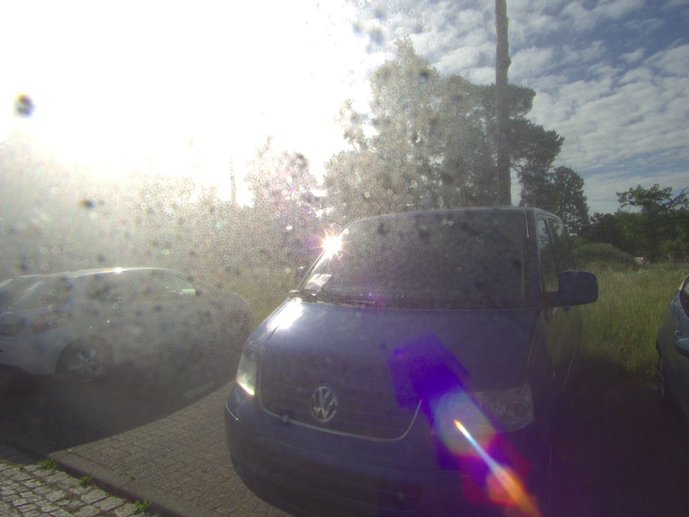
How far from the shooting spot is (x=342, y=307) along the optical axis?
2.63m

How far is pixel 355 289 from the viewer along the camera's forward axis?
2.85m

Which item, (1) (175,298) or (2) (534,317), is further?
(1) (175,298)

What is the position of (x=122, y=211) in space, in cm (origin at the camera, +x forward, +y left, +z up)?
(3390, 1763, 358)

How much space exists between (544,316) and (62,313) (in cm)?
546

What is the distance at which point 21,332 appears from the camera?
519cm

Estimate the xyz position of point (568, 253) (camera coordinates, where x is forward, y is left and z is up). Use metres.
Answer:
(4.03, -2.15, 0.04)

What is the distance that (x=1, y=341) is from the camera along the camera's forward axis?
17.3 feet

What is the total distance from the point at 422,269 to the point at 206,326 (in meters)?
4.36

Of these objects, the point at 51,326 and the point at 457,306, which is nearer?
the point at 457,306

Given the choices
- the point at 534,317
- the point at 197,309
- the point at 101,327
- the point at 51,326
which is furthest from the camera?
the point at 197,309

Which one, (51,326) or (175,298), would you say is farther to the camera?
(175,298)

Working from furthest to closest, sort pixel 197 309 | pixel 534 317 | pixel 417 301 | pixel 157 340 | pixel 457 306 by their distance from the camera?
pixel 197 309
pixel 157 340
pixel 417 301
pixel 457 306
pixel 534 317

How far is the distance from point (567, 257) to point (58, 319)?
5779mm

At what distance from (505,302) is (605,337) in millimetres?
4538

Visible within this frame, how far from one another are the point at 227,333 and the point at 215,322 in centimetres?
36

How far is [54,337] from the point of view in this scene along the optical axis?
16.9 ft

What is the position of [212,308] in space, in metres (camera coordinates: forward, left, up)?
(7.11, 2.21, -0.80)

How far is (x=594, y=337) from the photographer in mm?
5917

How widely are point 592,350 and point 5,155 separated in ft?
86.1

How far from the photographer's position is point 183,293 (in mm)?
6958

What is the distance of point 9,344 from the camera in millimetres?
5208

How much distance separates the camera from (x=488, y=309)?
7.55 ft
